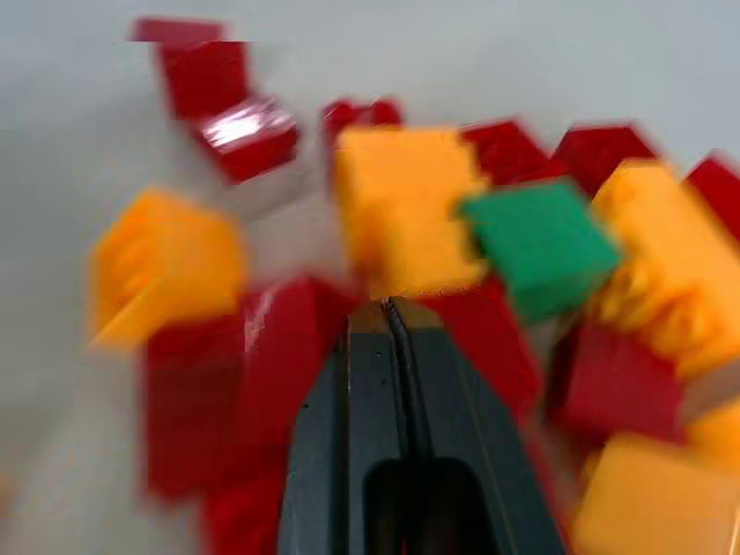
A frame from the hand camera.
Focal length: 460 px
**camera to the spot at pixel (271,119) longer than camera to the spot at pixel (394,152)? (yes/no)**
Yes

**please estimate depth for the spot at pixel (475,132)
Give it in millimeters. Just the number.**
153

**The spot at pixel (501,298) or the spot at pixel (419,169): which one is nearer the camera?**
spot at pixel (501,298)

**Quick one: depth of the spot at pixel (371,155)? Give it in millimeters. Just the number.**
133

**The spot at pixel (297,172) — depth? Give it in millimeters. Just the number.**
163

